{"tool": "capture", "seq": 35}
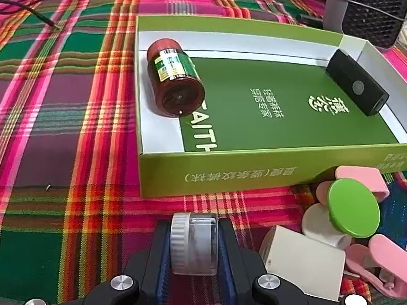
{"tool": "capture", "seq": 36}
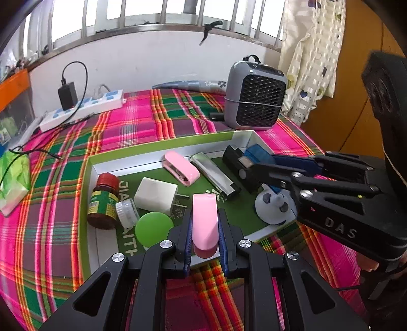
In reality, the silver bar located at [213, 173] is 2.1 cm wide.
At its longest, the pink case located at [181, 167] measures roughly 4.9 cm.
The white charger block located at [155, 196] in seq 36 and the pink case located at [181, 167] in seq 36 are 4.5 cm apart.
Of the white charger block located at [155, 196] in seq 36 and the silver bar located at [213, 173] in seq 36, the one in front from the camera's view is the white charger block.
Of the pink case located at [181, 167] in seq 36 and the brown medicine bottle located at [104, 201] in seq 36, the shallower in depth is the brown medicine bottle.
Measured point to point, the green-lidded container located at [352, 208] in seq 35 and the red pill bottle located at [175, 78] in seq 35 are 11.9 cm apart.
